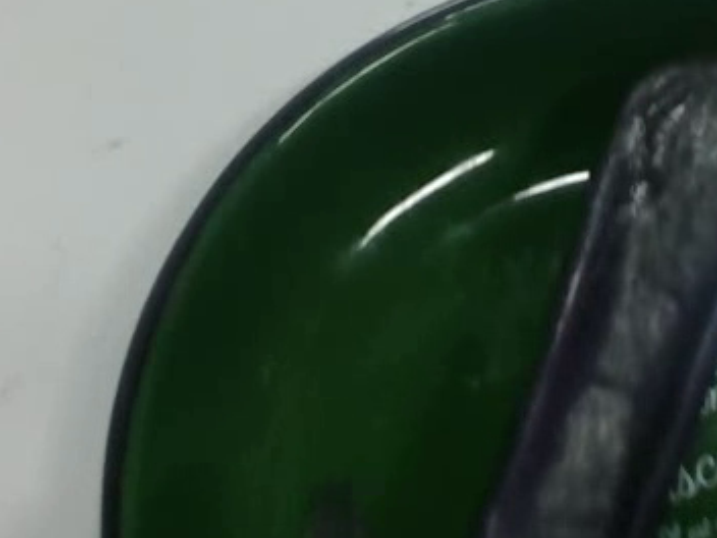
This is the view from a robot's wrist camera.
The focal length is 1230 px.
<question>Which is closer to the camera if you compare the surface at 56,327 and the dark purple eggplant @ 640,339?
(A) the dark purple eggplant @ 640,339
(B) the surface at 56,327</question>
<answer>(A) the dark purple eggplant @ 640,339</answer>
<question>What's the distance to the green plate @ 278,422 from the camera position?
(A) 264 millimeters
(B) 87 millimeters
(C) 152 millimeters</question>
<answer>(A) 264 millimeters</answer>
<question>From the camera, how far is the surface at 530,15?
(A) 108 millimeters
(B) 270 millimeters
(C) 171 millimeters</question>
<answer>(B) 270 millimeters</answer>
<question>please estimate depth for the surface at 569,225
(A) 468 millimeters
(B) 279 millimeters</question>
<answer>(B) 279 millimeters</answer>
<question>If you measured straight from the dark purple eggplant @ 640,339 to the green plate @ 278,422 with a ruler, what would you get?
(A) 18 millimeters
(B) 171 millimeters
(C) 80 millimeters
(D) 38 millimeters</question>
<answer>(C) 80 millimeters</answer>
